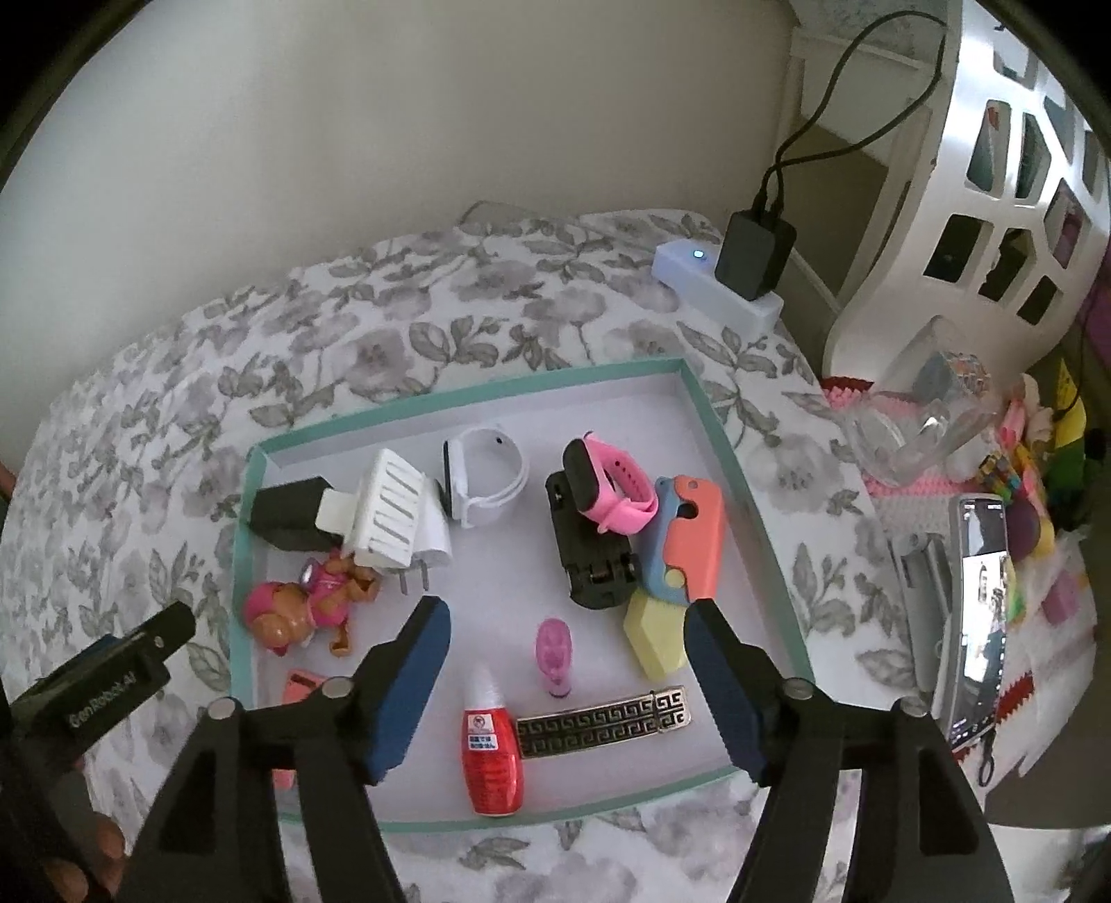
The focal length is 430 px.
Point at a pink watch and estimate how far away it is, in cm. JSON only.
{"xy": [596, 465], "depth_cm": 19.9}
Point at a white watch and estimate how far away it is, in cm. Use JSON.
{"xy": [484, 462], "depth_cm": 25.3}
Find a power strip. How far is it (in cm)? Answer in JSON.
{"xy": [685, 264], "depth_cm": 31.2}
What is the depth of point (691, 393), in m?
0.256
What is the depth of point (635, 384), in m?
0.268
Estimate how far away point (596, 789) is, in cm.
16.9
